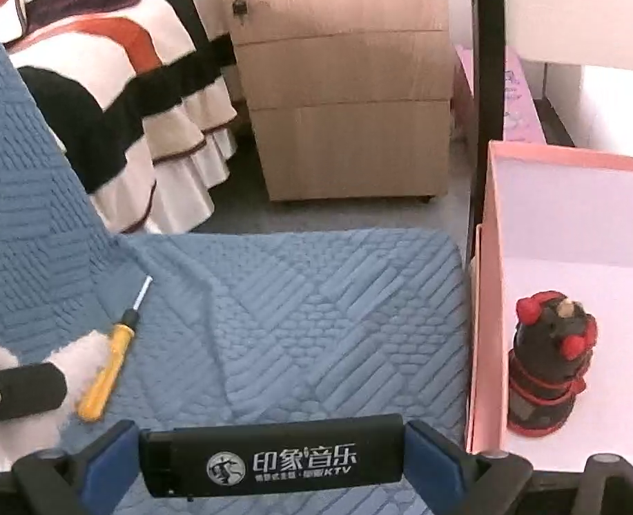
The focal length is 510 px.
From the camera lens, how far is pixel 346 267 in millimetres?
467

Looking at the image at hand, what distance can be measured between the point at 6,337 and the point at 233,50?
808 millimetres

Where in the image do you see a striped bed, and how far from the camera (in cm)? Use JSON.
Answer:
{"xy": [130, 39], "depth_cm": 70.1}

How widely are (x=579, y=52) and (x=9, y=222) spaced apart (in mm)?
510

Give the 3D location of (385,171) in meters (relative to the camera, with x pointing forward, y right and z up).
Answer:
(1.105, 0.151, 0.187)

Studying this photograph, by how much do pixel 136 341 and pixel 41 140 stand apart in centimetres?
21.9

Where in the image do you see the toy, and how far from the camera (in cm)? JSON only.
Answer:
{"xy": [85, 361], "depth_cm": 20.3}

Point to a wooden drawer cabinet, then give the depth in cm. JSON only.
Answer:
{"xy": [337, 67], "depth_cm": 94.0}

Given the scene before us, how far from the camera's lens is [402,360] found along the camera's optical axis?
0.385m

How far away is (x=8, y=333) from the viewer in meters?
0.400

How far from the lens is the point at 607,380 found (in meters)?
0.344

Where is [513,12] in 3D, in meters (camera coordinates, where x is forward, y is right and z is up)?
(0.342, 0.153, 0.190)

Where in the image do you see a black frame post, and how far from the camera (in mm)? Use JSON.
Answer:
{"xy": [482, 53], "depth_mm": 365}

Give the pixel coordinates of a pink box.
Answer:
(482, 309)

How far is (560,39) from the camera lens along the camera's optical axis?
34.8 centimetres

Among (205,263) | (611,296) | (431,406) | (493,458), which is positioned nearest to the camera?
(493,458)

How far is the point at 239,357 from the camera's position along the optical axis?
40.8cm

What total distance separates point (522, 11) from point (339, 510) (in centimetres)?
38.2

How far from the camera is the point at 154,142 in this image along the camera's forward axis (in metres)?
0.754

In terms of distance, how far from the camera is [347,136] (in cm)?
104.6

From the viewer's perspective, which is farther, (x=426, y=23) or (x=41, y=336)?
(x=426, y=23)

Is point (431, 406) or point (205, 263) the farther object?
point (205, 263)

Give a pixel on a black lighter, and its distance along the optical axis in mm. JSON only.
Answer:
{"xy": [271, 457], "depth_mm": 119}
